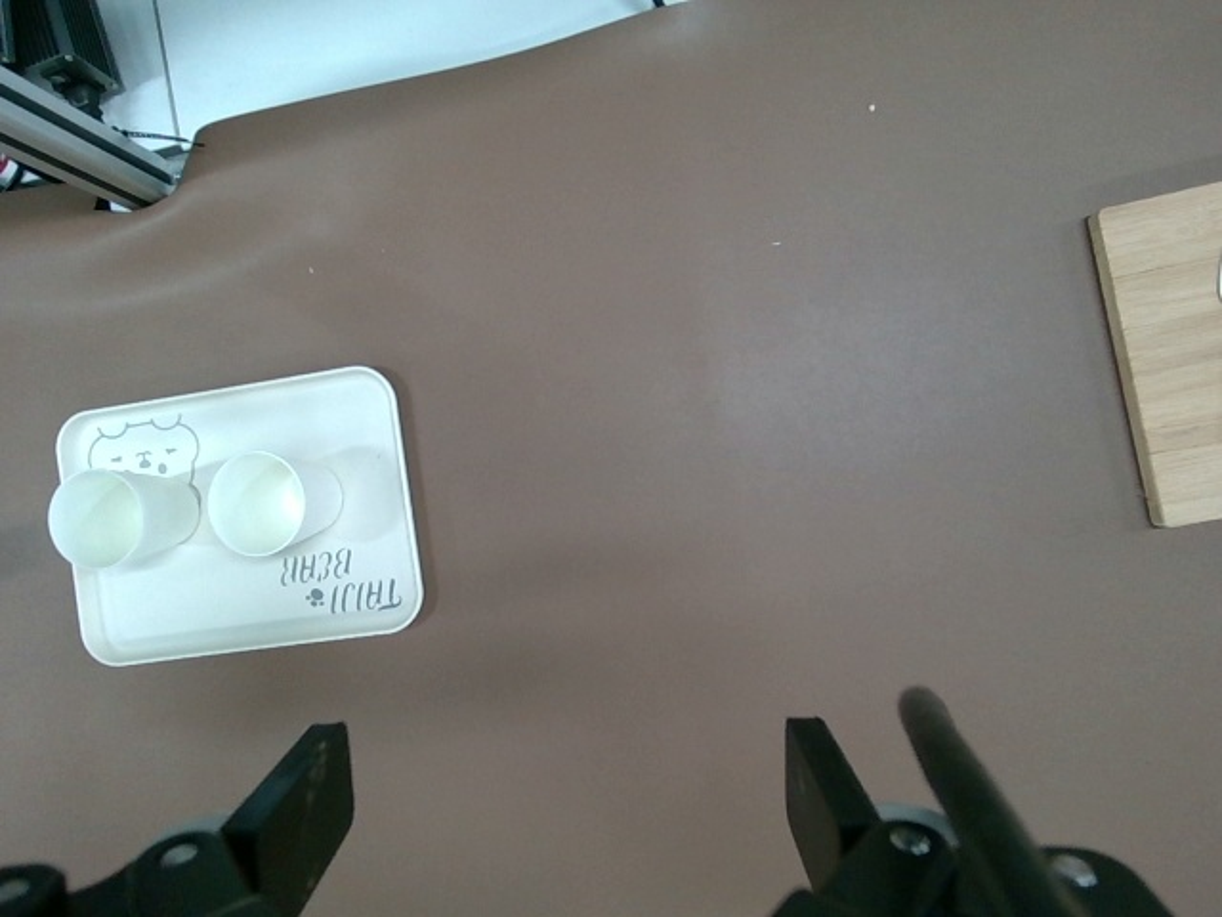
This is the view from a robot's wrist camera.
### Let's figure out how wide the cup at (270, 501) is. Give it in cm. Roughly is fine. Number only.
10

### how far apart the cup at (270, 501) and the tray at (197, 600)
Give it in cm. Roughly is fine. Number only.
12

